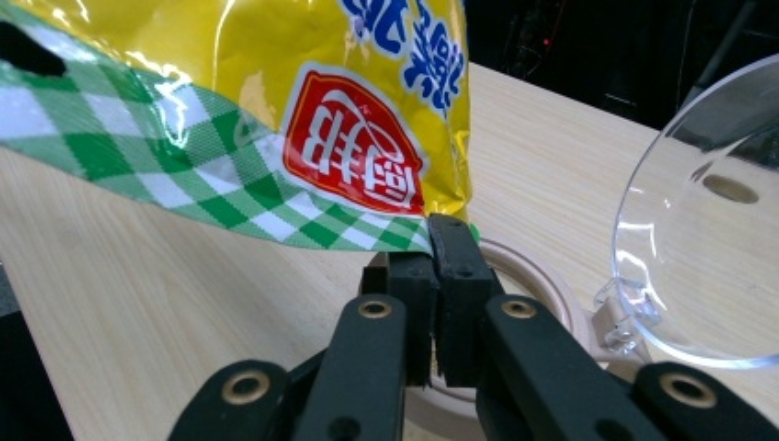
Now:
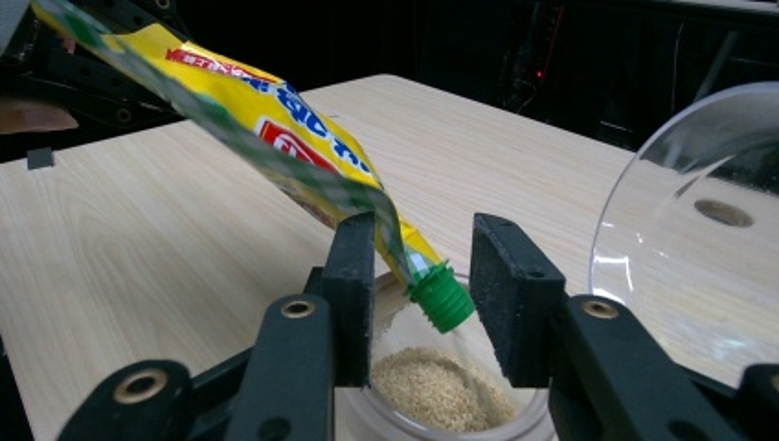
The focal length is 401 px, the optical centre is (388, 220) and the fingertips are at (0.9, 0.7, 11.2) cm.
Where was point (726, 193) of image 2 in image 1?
[739, 171]
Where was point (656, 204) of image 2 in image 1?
[676, 183]
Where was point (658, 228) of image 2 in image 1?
[678, 204]
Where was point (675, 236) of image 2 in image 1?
[691, 212]
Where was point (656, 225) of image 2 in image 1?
[677, 200]
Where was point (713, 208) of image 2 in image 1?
[722, 185]
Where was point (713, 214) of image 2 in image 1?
[720, 190]
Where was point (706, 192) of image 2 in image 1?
[723, 170]
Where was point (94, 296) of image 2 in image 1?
[103, 253]
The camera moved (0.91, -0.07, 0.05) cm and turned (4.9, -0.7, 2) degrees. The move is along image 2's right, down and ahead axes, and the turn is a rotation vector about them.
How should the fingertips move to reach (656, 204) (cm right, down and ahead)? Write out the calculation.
In image 1: (676, 183)
Lens distortion: small
Without the rotation = (676, 183) rotated by (-4.9, 0.7, -2) degrees = (681, 207)
Shift in x = 681 - 656 = 25 px
Pixels from centre = 681 - 388 = 293 px
Depth = (focal length · move right - pixels from centre · move ahead) / shift = (401 · 0.91 - 293 · 0.05) / 25 = (364.91 - 14.65) / 25 = 350.26 / 25 = 14.0 cm
Right of the camera ≈ 9.5 cm
Down from the camera ≈ -0.5 cm
From the fingertips = (right, down, depth) - fingertips = (9.5, -0.5, 14.0) - (0.9, 0.7, 11.2) = (8.6, -1.2, 2.8) cm
If I closed now, would that point be between the fingertips? no
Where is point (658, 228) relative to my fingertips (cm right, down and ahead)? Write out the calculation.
In image 1: (678, 204)
Lens distortion: small
Without the rotation = (678, 204) rotated by (-4.9, 0.7, -2) degrees = (685, 228)
Shift in x = 685 - 658 = 27 px
Pixels from centre = 685 - 388 = 297 px
Depth = (focal length · move right - pixels from centre · move ahead) / shift = (401 · 0.91 - 297 · 0.05) / 27 = (364.91 - 14.85) / 27 = 350.06 / 27 = 13.0 cm
Right of the camera = (x - centre x) · depth / focal length = (658 - 388) · 13.0 / 401 = 8.8 cm
Down from the camera = (y - centre y) · depth / focal length = (228 - 220) · 13.0 / 401 = 0.3 cm
From the fingertips = (right, down, depth) - fingertips = (8.8, 0.3, 13.0) - (0.9, 0.7, 11.2) = (7.9, -0.4, 1.8) cm
If I closed now, would that point be between the fingertips? no
